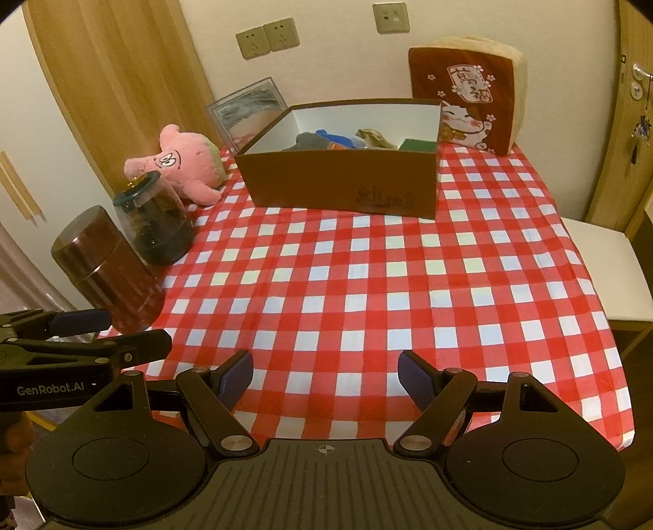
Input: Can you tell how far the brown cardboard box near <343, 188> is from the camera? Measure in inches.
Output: approximately 18 in
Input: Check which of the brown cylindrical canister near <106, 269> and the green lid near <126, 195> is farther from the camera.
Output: the green lid
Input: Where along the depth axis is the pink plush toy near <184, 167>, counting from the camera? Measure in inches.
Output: approximately 22 in
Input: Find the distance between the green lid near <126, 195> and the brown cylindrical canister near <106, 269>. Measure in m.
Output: approximately 0.16 m
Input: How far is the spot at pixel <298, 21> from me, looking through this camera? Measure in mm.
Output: approximately 584 mm
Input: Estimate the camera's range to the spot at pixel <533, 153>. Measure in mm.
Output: approximately 757 mm
